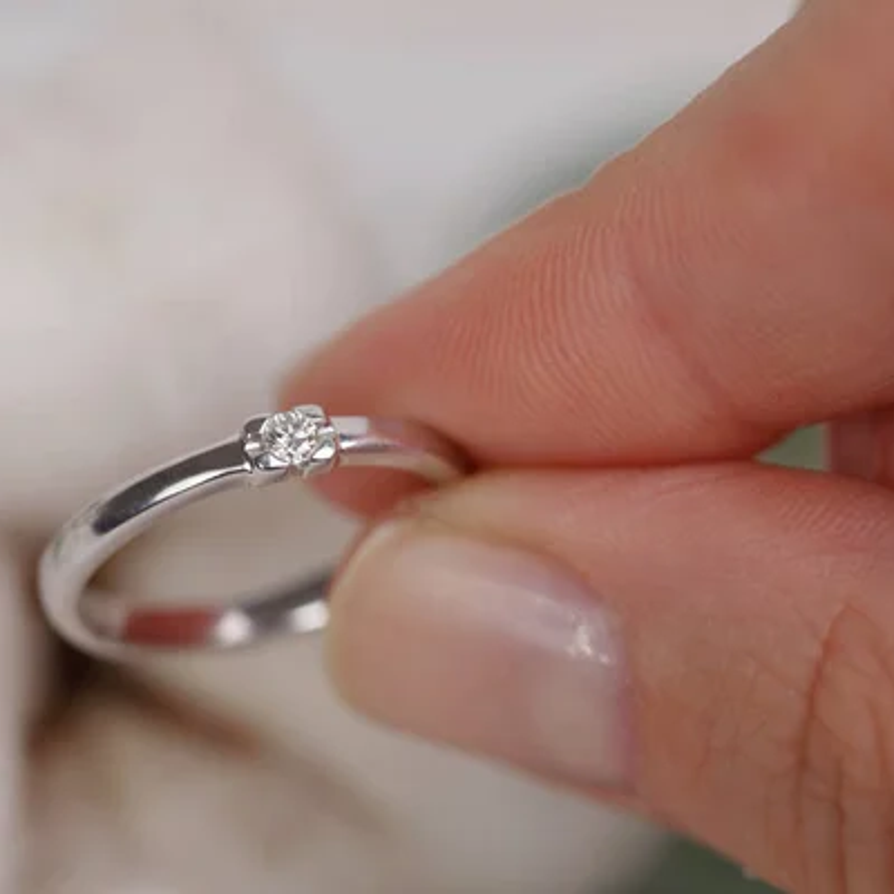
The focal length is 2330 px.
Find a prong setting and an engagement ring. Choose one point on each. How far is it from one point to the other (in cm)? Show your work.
Prong setting: at (291, 443), depth ≈ 9.5 cm
Engagement ring: at (195, 483), depth ≈ 9.6 cm
Gap across the image ≈ 0.4 cm
Depth gap = 9.6 - 9.5 = 0.1 cm
Straight-line distance = √(gap across the image² + depth gap²) = √(0.4² + 0.1²) = 0.4 cm
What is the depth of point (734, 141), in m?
0.095
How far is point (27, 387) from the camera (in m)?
0.111
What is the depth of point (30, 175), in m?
0.114
